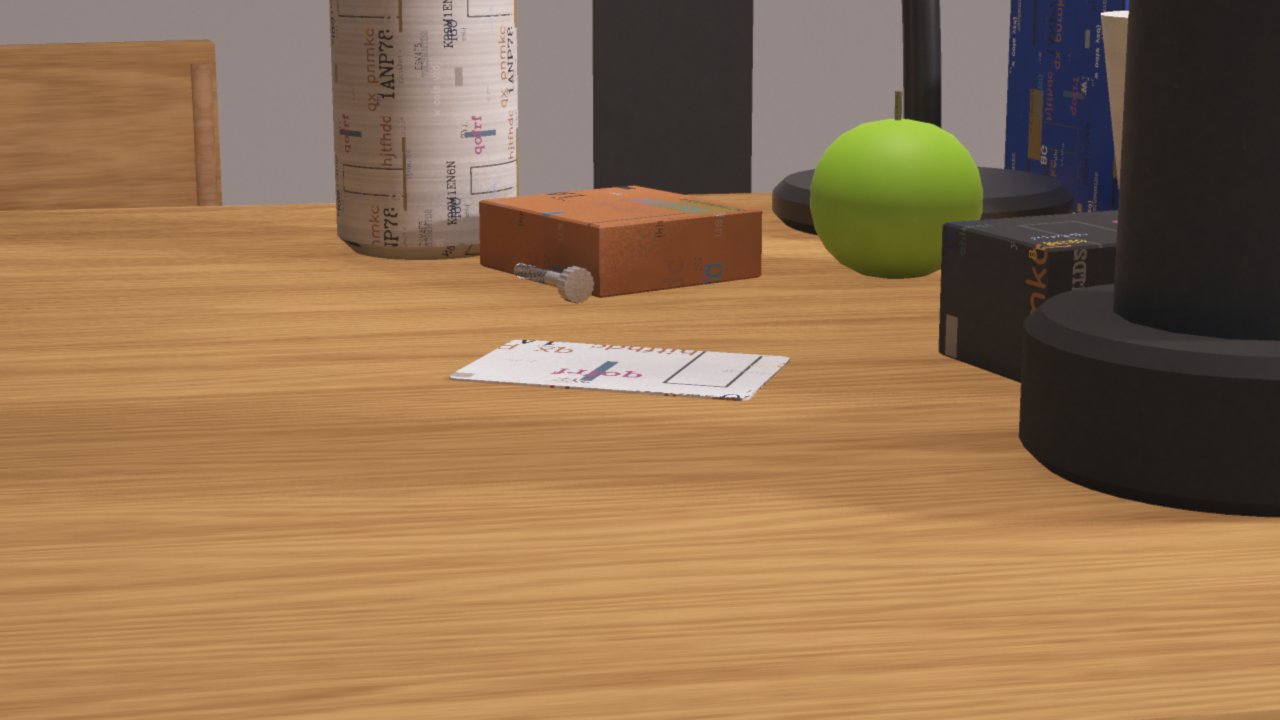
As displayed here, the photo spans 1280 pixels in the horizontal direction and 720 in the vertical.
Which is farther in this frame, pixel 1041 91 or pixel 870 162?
pixel 1041 91

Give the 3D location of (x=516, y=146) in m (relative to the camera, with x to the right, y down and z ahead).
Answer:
(-0.047, -0.082, 0.762)

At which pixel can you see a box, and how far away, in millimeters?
(624,238), 671 millimeters

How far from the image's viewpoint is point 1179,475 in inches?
16.70

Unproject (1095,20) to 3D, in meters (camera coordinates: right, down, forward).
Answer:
(0.192, -0.143, 0.838)

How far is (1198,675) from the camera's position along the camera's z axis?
0.335 meters

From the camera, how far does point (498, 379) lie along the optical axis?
548 mm

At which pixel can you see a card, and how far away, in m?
[625,369], 0.560 m

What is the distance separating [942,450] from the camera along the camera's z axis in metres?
0.478

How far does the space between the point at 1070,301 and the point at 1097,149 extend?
0.384m

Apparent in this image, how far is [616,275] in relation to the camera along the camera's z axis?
672mm

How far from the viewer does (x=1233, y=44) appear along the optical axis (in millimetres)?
422

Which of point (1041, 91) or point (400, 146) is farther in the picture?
point (1041, 91)

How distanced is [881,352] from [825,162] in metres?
0.127

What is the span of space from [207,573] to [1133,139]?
0.224 meters

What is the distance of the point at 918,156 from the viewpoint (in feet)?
2.220

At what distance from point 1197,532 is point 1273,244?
0.216 ft

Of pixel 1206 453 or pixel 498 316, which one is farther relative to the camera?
pixel 498 316

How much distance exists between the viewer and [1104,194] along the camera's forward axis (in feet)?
2.756
